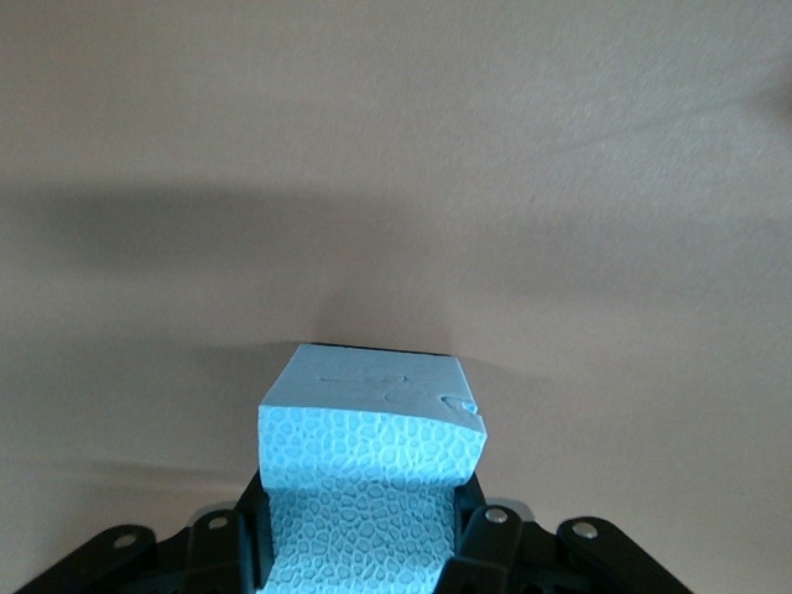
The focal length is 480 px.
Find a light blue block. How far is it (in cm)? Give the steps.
Location: (373, 433)
Opposite edges: (262, 469), (474, 468)
Size in pixels = √((474 - 262)² + (469 - 468)²) = 212 px
Real size ≈ 5.6 cm
Depth = focal length × real size / size in pixels = 480 × 5.6 / 212 = 12.7 cm
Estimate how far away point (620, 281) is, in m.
0.175
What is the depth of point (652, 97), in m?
0.160
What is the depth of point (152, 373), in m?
0.192
